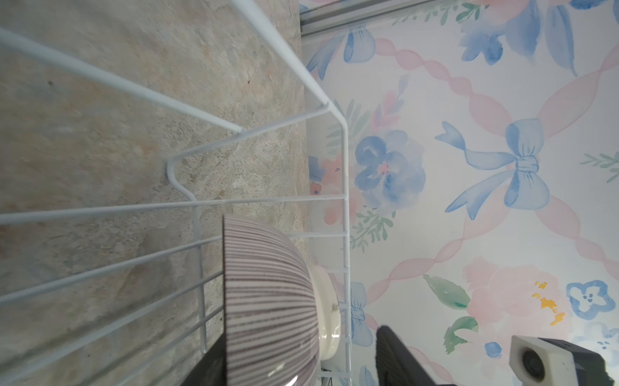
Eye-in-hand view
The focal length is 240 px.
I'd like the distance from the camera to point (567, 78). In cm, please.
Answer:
about 37.9 cm
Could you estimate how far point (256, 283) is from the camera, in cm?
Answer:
about 8.0 cm
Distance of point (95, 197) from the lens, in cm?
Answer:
about 12.4 cm
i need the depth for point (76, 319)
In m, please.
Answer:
about 0.113 m
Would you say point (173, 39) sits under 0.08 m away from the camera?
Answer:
no
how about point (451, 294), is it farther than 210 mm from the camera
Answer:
yes
